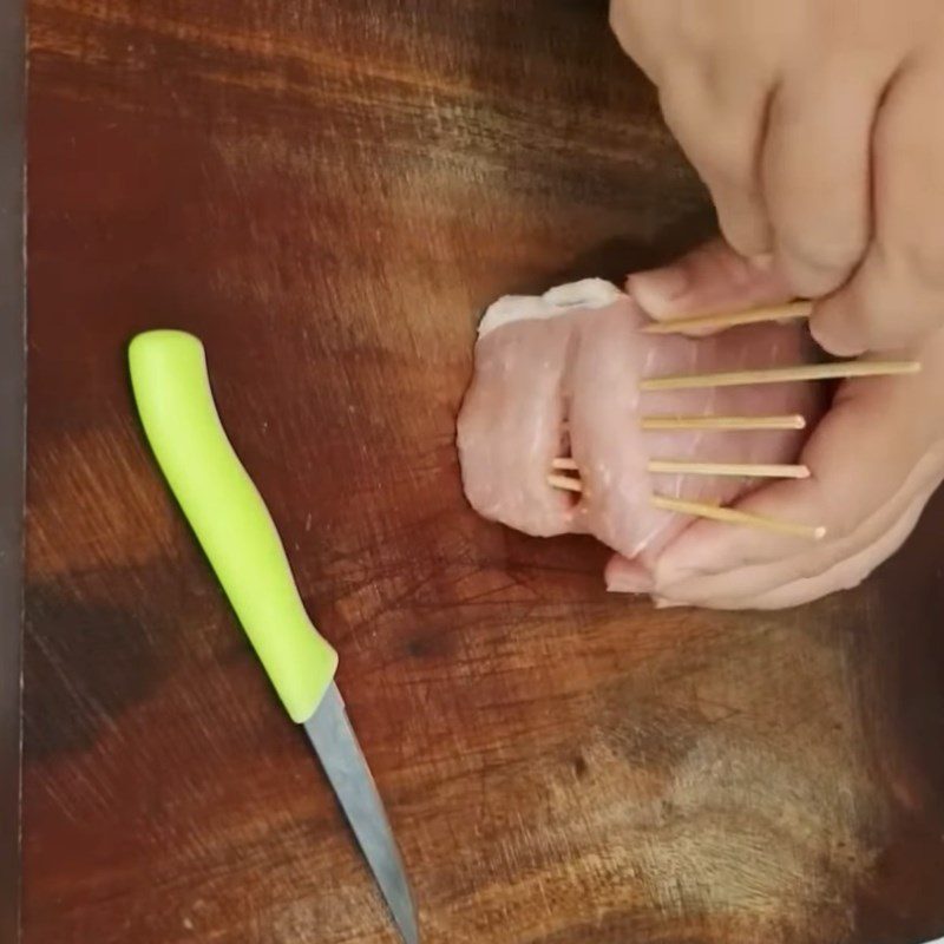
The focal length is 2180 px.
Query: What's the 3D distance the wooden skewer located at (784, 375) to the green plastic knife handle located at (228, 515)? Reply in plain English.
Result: distance from the wooden skewer located at (784, 375) to the green plastic knife handle located at (228, 515) is roughly 14.5 cm
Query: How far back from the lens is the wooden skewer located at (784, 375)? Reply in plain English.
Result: The z-distance from the camera to the wooden skewer located at (784, 375) is 55.7 cm.
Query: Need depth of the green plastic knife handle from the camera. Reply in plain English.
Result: The distance from the camera to the green plastic knife handle is 54.1 cm.
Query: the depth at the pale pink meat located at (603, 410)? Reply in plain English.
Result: The pale pink meat located at (603, 410) is at a depth of 57.9 cm.
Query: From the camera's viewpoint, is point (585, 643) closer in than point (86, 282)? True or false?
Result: false
